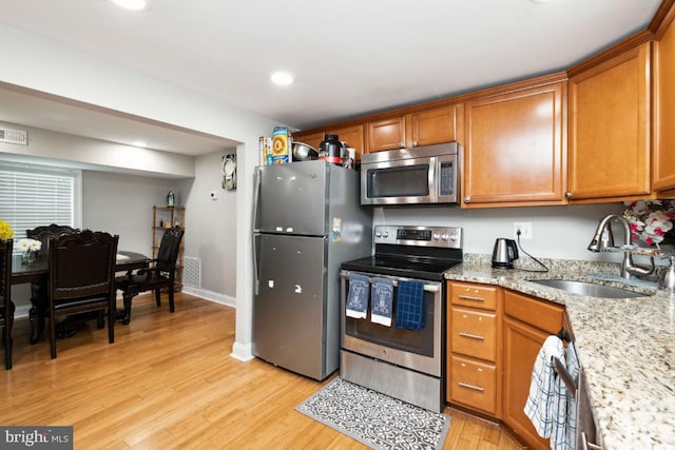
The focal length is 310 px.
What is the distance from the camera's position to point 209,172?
15.7 ft

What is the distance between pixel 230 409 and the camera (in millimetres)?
2012

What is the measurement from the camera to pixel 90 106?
186 cm

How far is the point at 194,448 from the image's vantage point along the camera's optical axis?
166cm

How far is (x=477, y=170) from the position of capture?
2.13m

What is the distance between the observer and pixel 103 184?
454 cm

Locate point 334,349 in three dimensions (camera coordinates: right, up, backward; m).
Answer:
(-0.02, -0.98, -2.43)

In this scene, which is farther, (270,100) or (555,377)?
(270,100)

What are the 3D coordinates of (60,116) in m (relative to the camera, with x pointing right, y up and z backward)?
(-2.70, 1.06, -3.01)

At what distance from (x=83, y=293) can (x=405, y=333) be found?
2915 mm

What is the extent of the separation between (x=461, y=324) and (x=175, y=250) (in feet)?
11.6

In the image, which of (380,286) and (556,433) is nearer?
(556,433)

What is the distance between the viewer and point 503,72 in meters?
1.97

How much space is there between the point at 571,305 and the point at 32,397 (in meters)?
3.23

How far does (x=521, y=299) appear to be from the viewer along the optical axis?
5.44ft

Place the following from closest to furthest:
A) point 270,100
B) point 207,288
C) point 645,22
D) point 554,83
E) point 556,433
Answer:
point 556,433 < point 645,22 < point 554,83 < point 270,100 < point 207,288

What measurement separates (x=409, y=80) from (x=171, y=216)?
470 cm

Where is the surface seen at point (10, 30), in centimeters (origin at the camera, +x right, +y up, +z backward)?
(-164, 97, -154)

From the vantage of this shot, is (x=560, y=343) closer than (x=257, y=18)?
Yes

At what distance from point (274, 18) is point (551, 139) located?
1728mm

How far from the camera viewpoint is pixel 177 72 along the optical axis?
202 centimetres

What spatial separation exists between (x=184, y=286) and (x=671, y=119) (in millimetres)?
5704

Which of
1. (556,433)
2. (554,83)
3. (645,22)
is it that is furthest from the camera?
(554,83)
